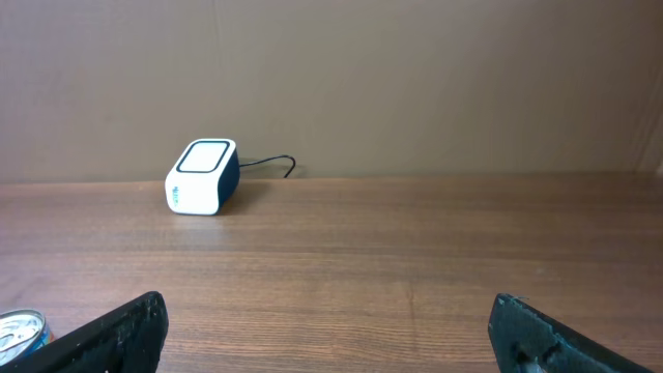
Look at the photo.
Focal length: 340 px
Give me the side offset to the can seen at (26, 335), measured from the fingertips. In cm, please.
=> That's 26.3 cm left.
Vertical offset of the can seen at (26, 335) w.r.t. gripper axis, tool frame. In cm, please.
=> It's 16.7 cm down.
Teleop check — nudging the hand 9 cm forward, would it still be short of the can seen at (26, 335)?
=> Yep.
